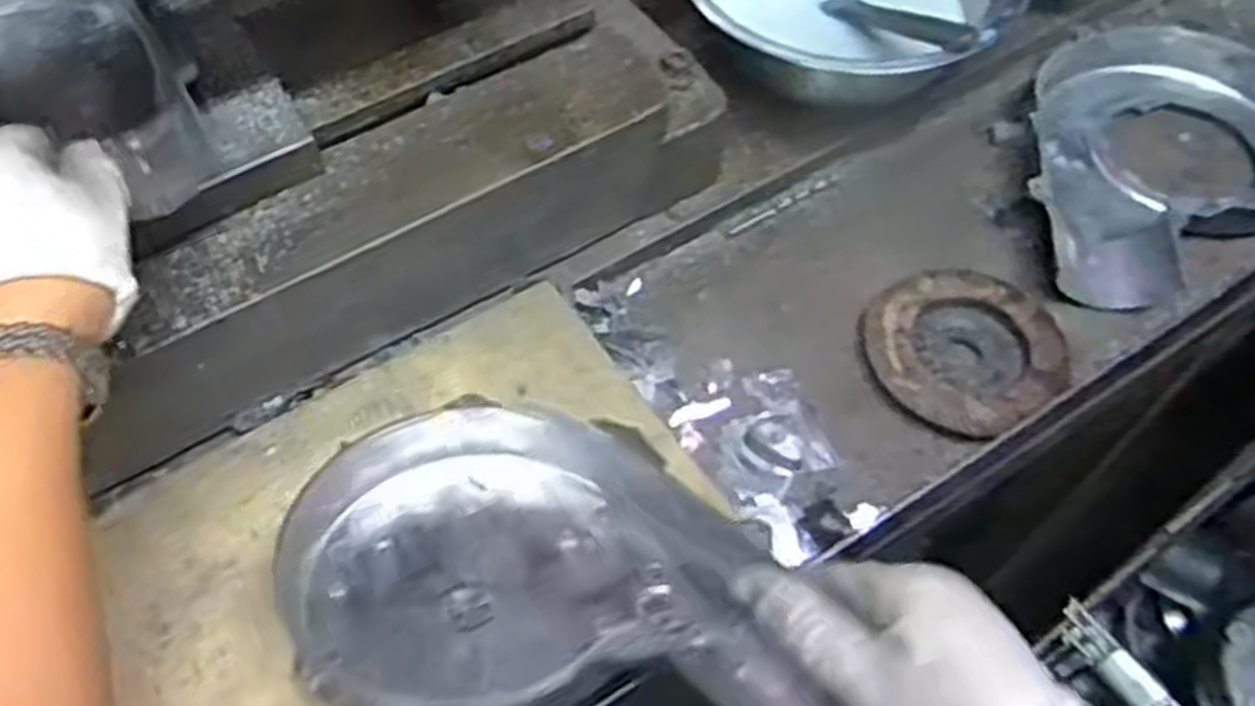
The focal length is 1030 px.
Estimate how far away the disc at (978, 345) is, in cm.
51.4
